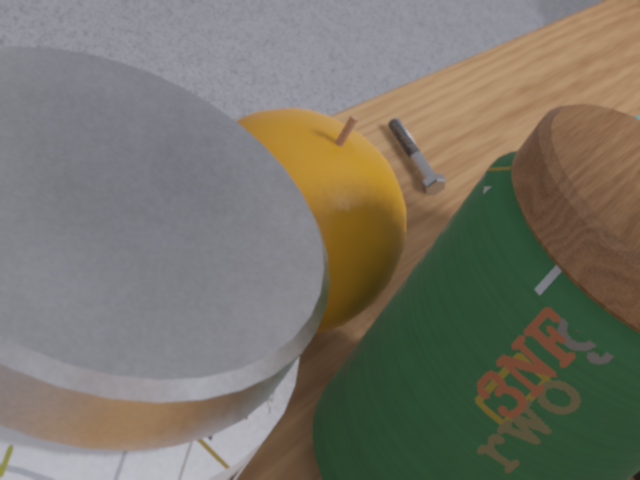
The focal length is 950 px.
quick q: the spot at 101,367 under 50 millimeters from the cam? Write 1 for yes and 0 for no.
0
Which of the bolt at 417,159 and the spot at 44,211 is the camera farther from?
the bolt at 417,159
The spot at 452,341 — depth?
about 220 millimeters
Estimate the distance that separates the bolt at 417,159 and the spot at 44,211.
about 290 millimeters
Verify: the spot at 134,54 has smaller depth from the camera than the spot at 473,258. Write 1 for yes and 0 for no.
0
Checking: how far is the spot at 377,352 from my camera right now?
about 247 millimeters
